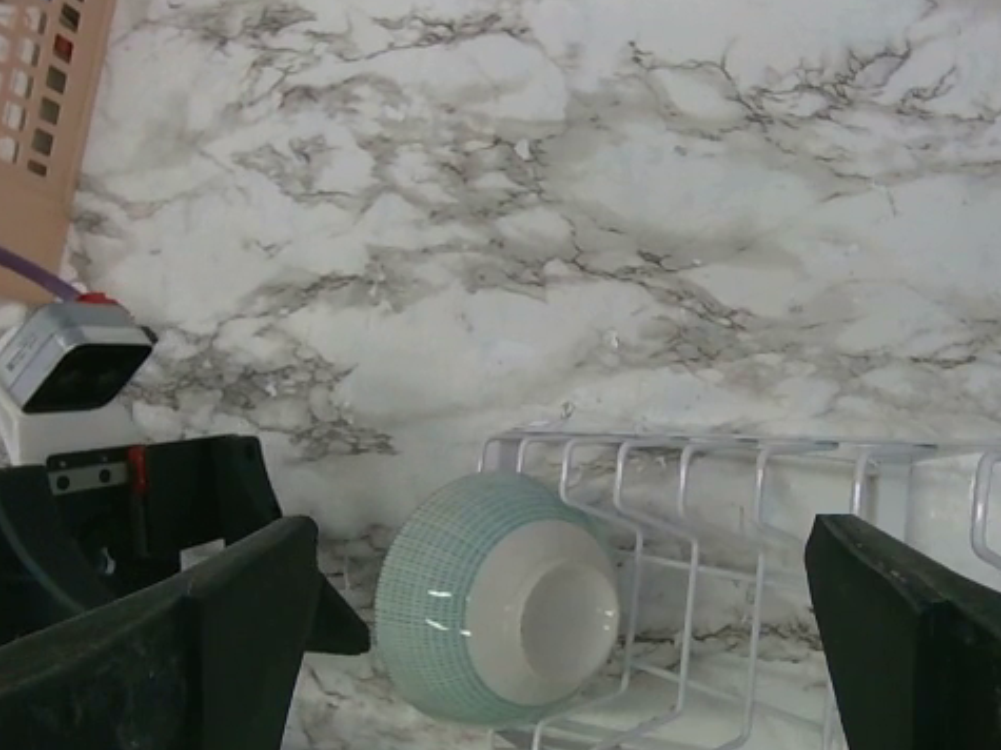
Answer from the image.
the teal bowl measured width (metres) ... 0.102
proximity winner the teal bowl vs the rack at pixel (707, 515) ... teal bowl
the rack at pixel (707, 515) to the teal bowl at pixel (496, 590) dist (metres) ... 0.148
